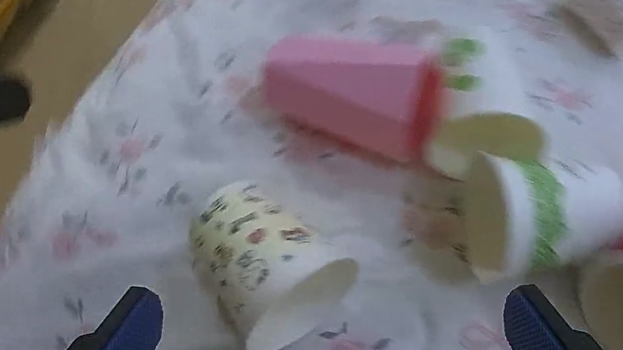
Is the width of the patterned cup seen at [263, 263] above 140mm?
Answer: No
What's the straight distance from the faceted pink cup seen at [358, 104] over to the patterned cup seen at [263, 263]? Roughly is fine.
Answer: 99mm
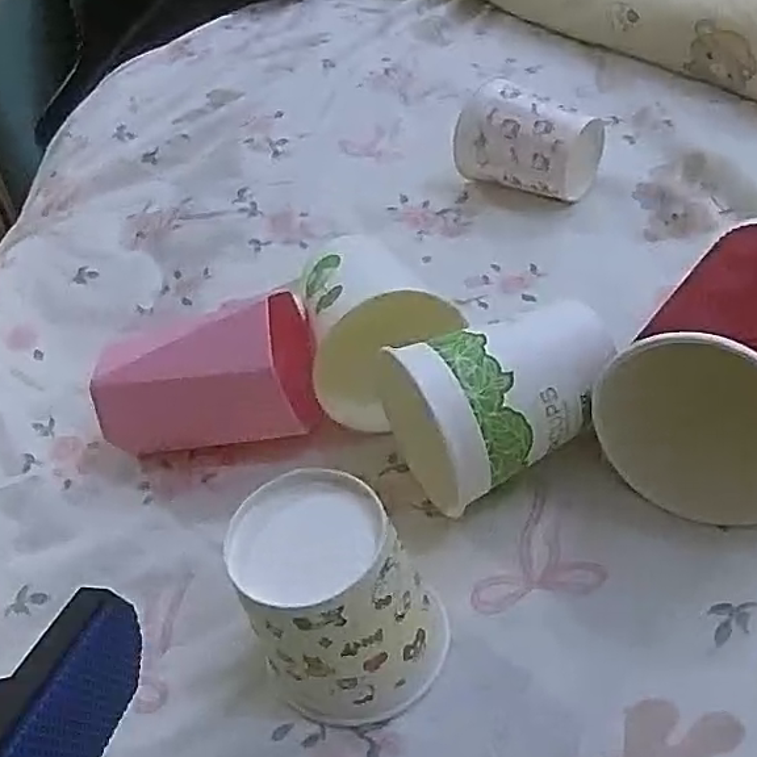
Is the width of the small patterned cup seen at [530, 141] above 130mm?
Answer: No
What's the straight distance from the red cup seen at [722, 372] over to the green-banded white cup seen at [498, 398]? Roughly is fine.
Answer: 81mm
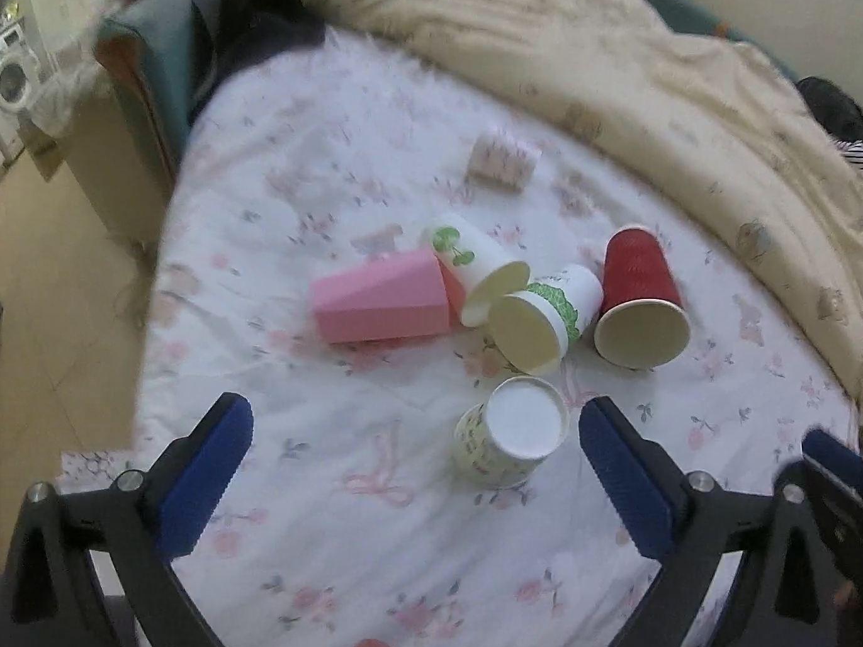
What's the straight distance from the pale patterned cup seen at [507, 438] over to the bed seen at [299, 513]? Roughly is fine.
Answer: 147mm
